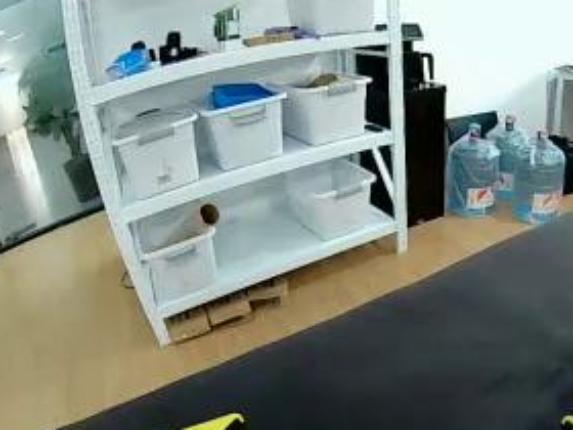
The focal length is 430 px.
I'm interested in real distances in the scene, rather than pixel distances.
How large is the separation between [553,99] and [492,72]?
56.3cm

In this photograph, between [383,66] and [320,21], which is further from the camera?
[383,66]

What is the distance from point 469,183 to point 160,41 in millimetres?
1566

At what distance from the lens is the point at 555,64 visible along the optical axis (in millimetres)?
2313

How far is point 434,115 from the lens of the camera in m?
1.823

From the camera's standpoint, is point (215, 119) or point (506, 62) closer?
point (215, 119)

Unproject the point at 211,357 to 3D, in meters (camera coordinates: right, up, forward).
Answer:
(-0.285, -0.494, 1.478)

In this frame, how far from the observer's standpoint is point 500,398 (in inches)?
12.99

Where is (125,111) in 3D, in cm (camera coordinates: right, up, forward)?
(-67.9, 42.8, 166.7)

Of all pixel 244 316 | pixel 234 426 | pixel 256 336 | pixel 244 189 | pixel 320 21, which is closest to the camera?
pixel 234 426

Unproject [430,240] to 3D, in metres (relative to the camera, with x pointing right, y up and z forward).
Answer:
(0.662, -0.114, 1.906)

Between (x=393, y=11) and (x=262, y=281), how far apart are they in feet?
3.805

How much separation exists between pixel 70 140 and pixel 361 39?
215.5cm

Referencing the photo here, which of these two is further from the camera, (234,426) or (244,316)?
(244,316)

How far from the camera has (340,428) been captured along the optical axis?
342 millimetres

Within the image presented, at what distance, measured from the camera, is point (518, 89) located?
90.93 inches

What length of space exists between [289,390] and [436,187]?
177.5 cm

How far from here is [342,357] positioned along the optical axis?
0.421 meters

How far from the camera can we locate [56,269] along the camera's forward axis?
7.495ft

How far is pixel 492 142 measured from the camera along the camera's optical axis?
1957 mm

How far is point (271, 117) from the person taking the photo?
1.462 metres

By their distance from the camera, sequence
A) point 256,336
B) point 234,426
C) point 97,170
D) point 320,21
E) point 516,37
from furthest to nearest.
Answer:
point 516,37 > point 256,336 > point 320,21 > point 97,170 > point 234,426

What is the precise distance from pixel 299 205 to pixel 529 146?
1.132 m
